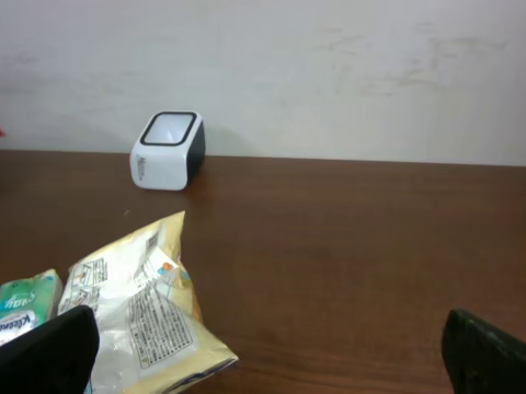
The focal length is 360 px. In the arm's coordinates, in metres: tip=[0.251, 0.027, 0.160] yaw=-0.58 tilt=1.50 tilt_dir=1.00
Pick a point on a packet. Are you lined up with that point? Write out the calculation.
Packet: at (24, 305)
Going straight down, the gripper lands: below the image
Error right in the image ≈ -0.219 m
Error up in the image ≈ 0.153 m
Image right, in the arm's axes = (cos(yaw), sin(yaw)) = (cos(-0.58), sin(-0.58)) = (0.836, -0.548)
Image up, in the arm's axes = (-sin(yaw), cos(yaw)) = (0.548, 0.836)
Move = error right * image right + error up * image up = -0.219 * (0.836, -0.548) + 0.153 * (0.548, 0.836) = (-0.099, 0.248) m
Goal = tip + move = (0.251, 0.027) + (-0.099, 0.248) = (0.152, 0.275) m
Distance to move = sqrt((-0.099)^2 + 0.248^2) = 0.267 m
Lined up (within 0.02 m)? 0.267 >= 0.02, so no
